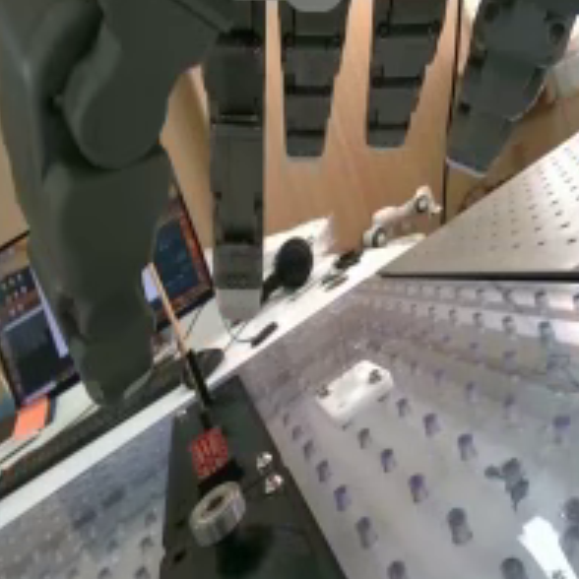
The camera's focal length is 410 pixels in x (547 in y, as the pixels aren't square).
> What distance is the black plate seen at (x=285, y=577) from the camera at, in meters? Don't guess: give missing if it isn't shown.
0.141
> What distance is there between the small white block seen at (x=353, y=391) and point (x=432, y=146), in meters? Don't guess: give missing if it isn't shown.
3.106
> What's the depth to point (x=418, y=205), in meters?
2.747
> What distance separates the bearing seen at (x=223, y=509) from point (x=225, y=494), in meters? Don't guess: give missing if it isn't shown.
0.010
